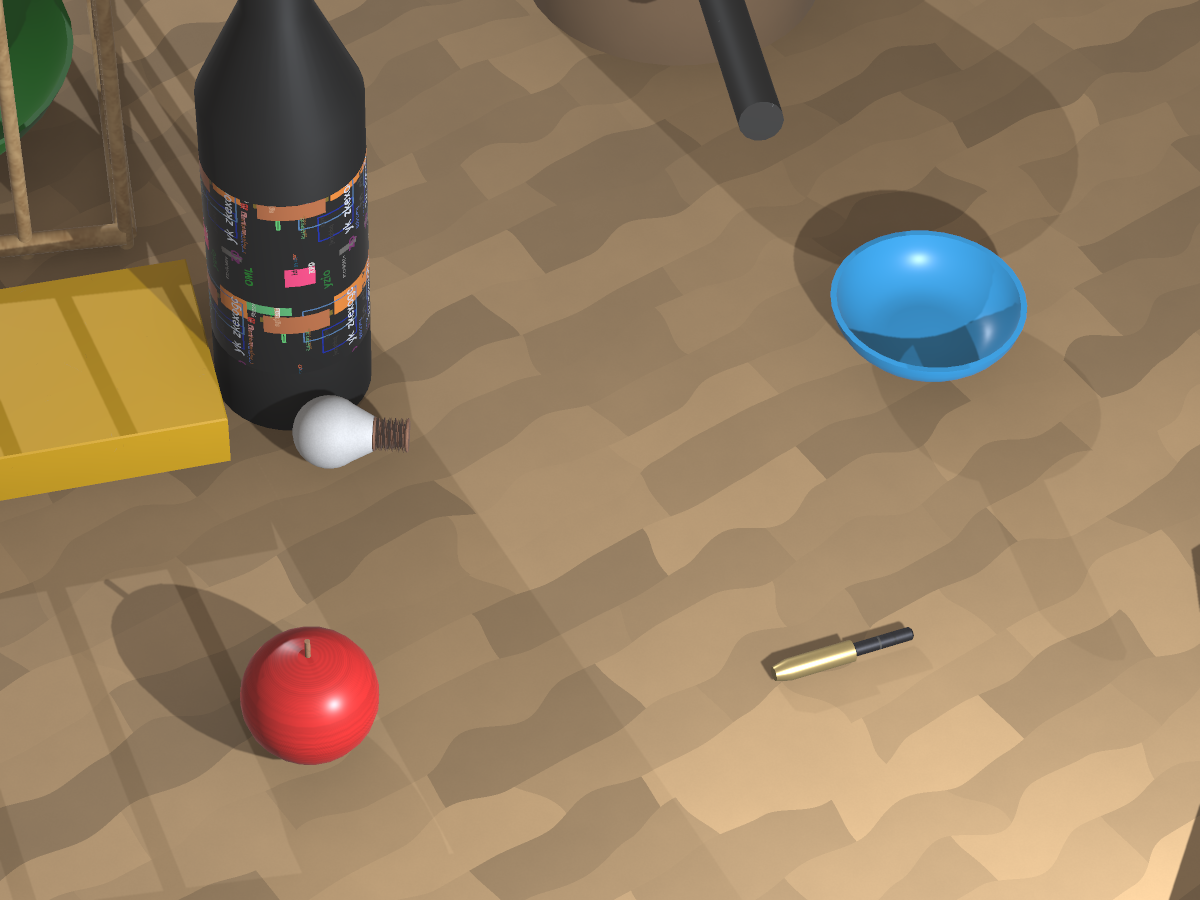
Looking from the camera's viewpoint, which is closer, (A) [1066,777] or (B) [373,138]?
(A) [1066,777]

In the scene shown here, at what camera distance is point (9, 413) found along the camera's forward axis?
1.62 metres

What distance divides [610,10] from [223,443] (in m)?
0.35

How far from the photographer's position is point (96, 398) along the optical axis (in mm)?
1624

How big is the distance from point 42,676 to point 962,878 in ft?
1.38

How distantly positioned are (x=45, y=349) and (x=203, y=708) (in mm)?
211

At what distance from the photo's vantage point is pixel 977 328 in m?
1.71

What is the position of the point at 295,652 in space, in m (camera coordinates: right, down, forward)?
(-0.132, 0.088, 1.496)

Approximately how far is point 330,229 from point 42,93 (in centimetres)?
27.3

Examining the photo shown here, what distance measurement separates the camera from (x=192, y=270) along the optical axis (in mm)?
1724

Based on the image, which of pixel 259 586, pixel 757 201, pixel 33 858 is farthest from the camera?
pixel 757 201

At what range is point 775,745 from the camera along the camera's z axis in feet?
5.05

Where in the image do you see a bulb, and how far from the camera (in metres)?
[344,432], 1.617 metres

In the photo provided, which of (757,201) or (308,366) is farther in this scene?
(757,201)

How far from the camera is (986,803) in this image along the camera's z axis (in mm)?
1523

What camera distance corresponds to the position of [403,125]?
5.903ft

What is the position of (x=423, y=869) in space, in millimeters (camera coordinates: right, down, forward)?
(-76, 181, 1490)

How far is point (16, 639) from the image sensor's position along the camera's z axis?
1.57 metres
